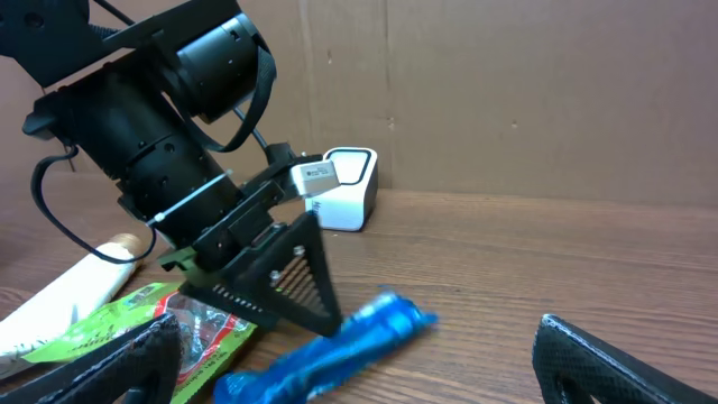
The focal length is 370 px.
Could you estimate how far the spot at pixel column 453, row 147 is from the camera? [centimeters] Around 60 centimeters.
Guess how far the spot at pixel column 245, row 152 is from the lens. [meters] About 0.74 meters.
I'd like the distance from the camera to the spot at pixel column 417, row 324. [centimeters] 32 centimeters or so.
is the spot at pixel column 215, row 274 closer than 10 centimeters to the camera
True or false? False
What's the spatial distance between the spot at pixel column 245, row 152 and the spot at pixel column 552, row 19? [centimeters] I'd say 57 centimeters.
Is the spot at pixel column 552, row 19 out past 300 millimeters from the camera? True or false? True
